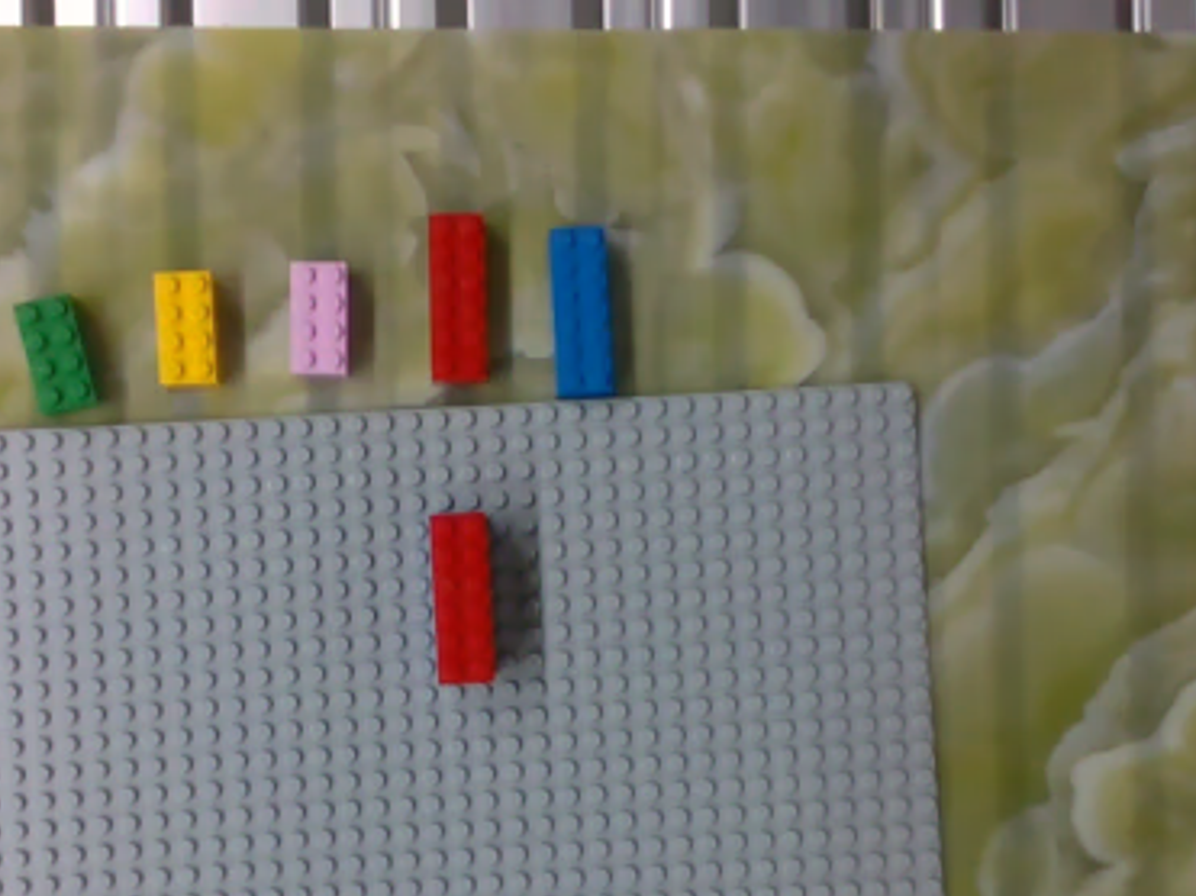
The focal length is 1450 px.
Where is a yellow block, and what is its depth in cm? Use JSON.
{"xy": [188, 349], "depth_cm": 41.3}
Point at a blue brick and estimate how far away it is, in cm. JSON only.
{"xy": [581, 314], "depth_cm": 41.9}
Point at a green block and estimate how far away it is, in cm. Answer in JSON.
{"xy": [53, 336], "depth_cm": 41.1}
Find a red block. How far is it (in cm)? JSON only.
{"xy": [459, 539], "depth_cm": 40.7}
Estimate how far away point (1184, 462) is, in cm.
43.1
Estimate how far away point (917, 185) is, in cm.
42.9
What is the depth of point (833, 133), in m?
0.428
